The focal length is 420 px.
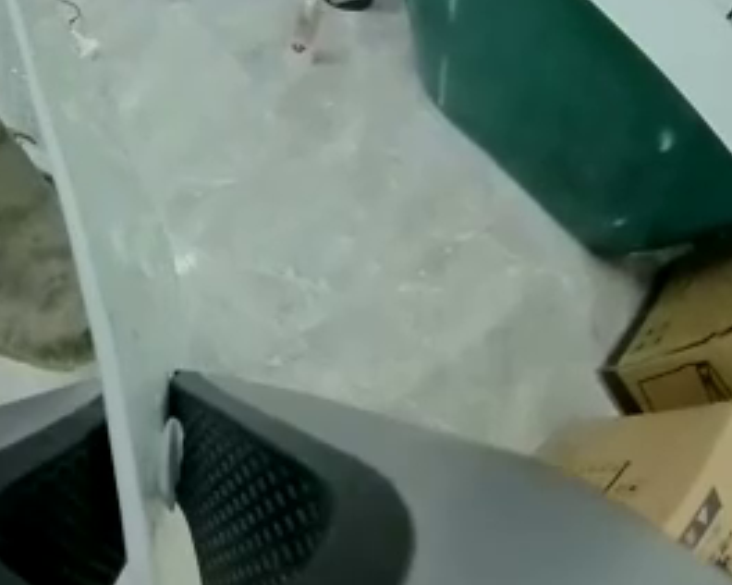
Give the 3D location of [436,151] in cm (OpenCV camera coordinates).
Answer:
(24.4, -43.6, 139.1)

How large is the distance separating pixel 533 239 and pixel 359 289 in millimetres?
608

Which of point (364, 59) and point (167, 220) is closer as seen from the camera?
point (167, 220)

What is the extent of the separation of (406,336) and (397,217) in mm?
335

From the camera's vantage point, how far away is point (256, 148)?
119.0 cm

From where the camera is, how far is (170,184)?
1.08 metres

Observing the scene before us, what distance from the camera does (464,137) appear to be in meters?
1.44

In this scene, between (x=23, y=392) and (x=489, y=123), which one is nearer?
(x=23, y=392)

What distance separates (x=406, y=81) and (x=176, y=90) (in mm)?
808

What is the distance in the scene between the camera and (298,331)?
1114 mm

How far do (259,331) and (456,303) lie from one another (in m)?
0.55

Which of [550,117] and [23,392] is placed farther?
[550,117]

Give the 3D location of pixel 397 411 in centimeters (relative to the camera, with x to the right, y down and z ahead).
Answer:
(8.7, 29.8, 115.9)

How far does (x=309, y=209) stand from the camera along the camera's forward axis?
1.20 m

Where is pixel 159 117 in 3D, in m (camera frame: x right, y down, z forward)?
(-0.606, -0.528, 1.111)

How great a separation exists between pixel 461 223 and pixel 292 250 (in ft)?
1.72

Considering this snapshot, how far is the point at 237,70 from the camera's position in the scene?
124.1 cm

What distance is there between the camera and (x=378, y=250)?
1236 millimetres

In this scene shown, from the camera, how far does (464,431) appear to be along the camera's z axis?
1209 mm

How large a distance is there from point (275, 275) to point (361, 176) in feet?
1.34

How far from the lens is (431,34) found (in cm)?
120.5
